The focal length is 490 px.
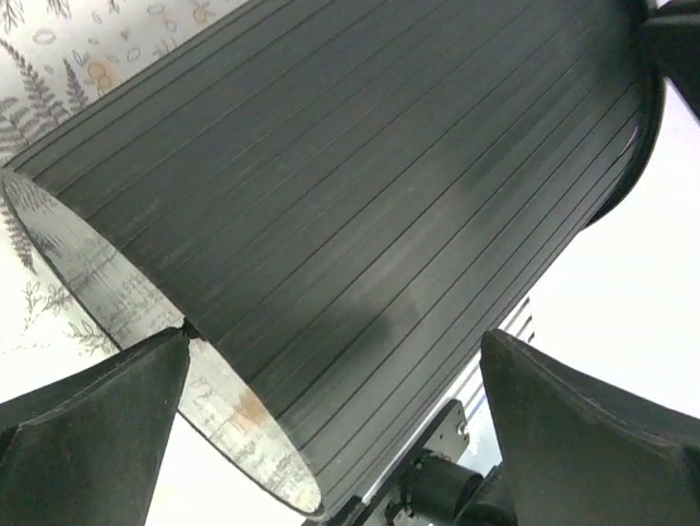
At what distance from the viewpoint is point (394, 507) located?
1.546 ft

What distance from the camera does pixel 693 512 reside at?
0.06 meters

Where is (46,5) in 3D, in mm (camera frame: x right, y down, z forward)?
(-153, -129, 246)

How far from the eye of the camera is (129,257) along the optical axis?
13.1 cm

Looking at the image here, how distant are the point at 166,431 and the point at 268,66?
117 millimetres

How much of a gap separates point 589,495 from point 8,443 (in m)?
0.09

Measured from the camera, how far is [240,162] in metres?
0.15

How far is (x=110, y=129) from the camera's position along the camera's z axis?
14.6 cm

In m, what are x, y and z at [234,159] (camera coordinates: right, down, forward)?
(-0.035, -0.031, 0.148)

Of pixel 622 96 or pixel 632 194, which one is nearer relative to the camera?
pixel 622 96

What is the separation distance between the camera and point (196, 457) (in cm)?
32.3

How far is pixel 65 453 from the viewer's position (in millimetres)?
82

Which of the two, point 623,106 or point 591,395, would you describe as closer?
point 591,395

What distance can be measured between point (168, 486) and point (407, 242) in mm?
249

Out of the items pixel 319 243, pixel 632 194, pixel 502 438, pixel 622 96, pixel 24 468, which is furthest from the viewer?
pixel 632 194

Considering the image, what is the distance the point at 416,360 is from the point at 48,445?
11.9cm

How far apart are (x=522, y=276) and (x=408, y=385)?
0.07m

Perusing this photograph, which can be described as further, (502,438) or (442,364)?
(442,364)

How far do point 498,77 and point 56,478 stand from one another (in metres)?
0.19

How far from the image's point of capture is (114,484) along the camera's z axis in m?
0.10

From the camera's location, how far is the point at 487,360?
144mm

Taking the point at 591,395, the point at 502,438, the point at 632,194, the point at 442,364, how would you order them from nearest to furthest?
the point at 591,395
the point at 502,438
the point at 442,364
the point at 632,194

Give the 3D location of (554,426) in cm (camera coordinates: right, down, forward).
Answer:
(4.1, 3.3, 9.9)
